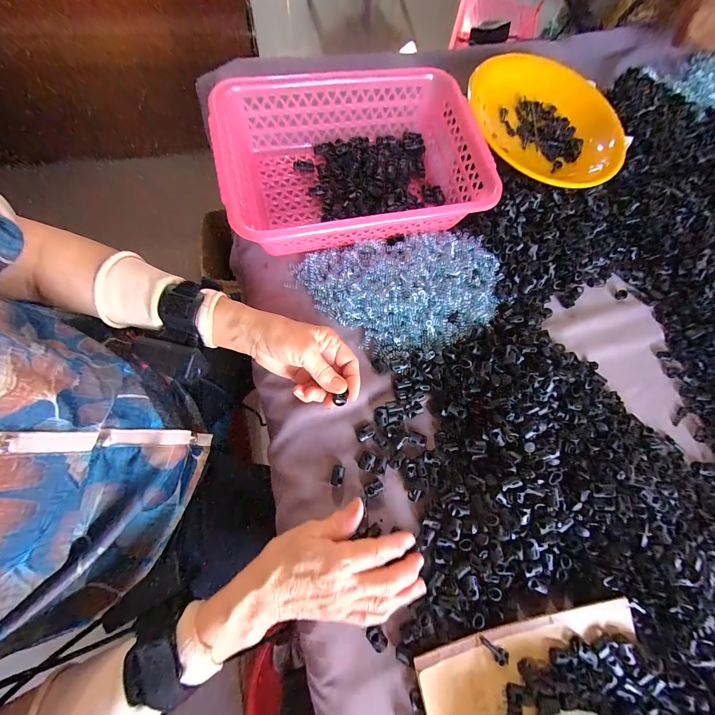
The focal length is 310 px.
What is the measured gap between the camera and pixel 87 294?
11.40 inches

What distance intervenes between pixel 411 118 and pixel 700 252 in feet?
1.414

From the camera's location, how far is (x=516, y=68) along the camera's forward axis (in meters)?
0.462

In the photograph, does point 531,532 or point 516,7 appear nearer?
point 531,532

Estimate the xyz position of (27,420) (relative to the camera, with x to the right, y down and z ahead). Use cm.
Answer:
(-21.3, 4.0, 20.0)

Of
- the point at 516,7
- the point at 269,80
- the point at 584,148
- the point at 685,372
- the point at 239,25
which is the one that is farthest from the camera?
the point at 516,7

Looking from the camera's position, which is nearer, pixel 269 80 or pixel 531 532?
pixel 531 532

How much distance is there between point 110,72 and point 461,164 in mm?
795

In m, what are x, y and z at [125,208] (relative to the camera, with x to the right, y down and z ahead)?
(-0.630, -0.403, 0.839)

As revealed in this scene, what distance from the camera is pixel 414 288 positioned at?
36.5cm

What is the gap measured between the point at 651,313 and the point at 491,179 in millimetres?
293

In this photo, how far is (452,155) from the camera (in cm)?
40.6

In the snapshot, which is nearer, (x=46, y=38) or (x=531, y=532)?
(x=531, y=532)

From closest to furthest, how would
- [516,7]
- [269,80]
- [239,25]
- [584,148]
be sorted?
[269,80] → [584,148] → [239,25] → [516,7]

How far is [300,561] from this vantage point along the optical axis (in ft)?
0.849

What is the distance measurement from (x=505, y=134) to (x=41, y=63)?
0.902 meters

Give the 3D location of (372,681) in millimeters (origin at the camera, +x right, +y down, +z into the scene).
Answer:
(14, 297, 284)

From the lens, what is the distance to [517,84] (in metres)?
0.474

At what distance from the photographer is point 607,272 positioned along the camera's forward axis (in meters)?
0.424

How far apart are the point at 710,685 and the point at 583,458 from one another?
20.8 cm

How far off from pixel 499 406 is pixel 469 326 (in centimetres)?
9.6

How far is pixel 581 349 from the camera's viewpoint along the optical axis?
0.394 m

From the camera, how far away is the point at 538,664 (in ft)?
0.933
